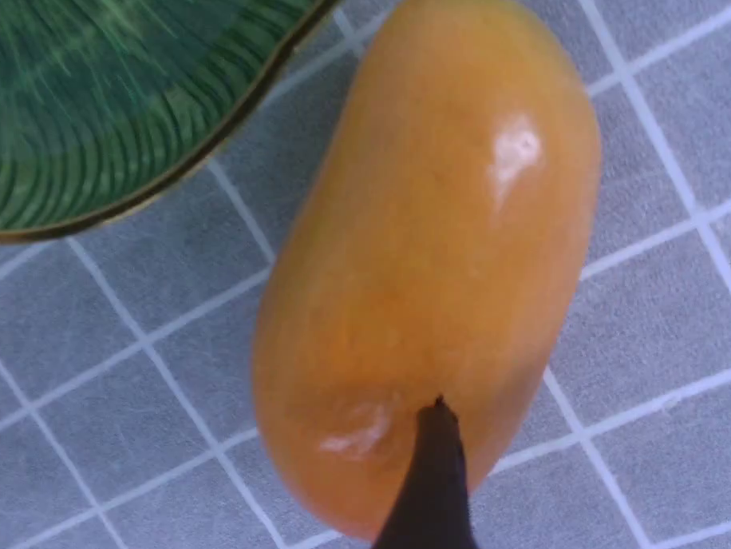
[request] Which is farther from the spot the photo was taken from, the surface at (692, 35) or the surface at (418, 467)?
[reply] surface at (692, 35)
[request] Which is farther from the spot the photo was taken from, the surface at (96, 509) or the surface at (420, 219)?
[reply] surface at (96, 509)
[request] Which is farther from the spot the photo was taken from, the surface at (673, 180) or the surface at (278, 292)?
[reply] surface at (673, 180)
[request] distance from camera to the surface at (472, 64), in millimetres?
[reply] 120
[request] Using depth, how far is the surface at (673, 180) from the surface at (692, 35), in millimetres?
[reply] 31
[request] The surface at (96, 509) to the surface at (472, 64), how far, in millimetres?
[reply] 186
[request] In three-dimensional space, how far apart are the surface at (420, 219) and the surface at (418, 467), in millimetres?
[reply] 45
